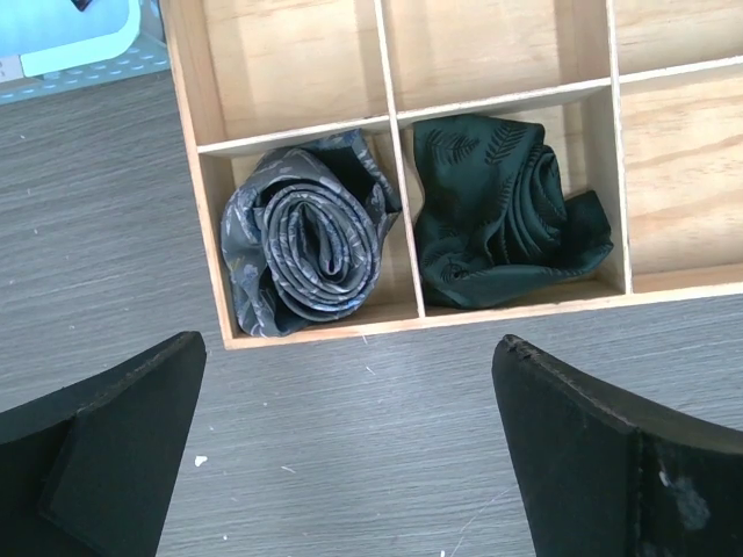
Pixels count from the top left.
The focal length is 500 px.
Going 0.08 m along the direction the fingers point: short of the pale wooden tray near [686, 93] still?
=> Yep
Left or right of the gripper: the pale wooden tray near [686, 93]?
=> right
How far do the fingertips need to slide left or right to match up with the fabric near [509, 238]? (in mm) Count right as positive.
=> +82
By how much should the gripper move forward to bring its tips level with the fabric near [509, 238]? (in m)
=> 0.099
